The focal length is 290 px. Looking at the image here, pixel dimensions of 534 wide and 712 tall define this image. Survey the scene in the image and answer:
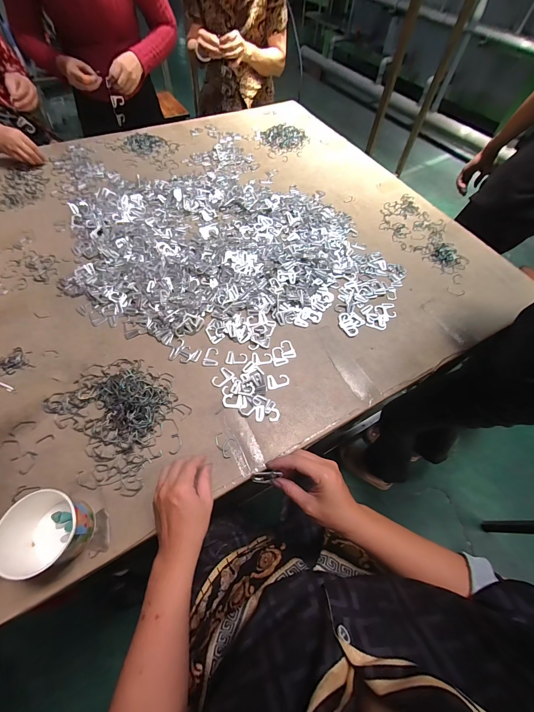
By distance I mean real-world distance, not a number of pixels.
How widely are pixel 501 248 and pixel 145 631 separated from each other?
3.884ft

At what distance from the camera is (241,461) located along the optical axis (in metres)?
0.475

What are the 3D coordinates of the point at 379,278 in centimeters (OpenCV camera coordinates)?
(27.2, -18.8, 69.6)

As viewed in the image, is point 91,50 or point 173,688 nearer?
point 173,688

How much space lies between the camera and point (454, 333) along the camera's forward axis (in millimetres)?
637

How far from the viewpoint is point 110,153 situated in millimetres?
939

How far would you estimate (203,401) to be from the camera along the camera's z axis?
523mm

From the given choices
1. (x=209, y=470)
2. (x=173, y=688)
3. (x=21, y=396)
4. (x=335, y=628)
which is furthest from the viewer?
(x=21, y=396)

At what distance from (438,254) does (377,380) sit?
16.38 inches

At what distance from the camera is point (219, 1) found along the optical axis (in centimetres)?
111.6

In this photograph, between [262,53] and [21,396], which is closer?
[21,396]

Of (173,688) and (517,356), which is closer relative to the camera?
(173,688)

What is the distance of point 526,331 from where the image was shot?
1.895 feet

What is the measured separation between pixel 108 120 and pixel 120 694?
1455 mm

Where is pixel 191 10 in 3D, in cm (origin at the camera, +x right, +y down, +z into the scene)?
(-30.6, -141.0, 116.8)

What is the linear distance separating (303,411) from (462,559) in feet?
0.935

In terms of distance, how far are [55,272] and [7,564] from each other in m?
0.583

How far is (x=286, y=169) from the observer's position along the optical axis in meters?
0.942

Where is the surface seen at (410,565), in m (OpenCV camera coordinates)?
(0.167, 0.242, 0.332)

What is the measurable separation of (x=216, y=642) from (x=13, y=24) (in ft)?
5.717

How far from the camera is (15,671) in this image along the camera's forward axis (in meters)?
0.884

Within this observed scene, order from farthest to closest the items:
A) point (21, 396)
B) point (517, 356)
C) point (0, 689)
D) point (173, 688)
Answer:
point (0, 689), point (517, 356), point (21, 396), point (173, 688)

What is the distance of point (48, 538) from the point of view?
0.403 metres
